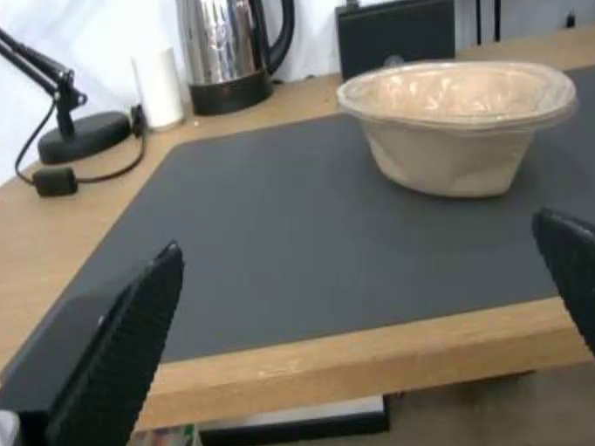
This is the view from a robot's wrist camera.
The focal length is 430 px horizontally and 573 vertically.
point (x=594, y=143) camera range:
13.9 inches
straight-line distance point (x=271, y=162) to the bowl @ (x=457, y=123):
9.2 inches
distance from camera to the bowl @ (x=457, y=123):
11.0 inches
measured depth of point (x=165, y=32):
31.4 inches
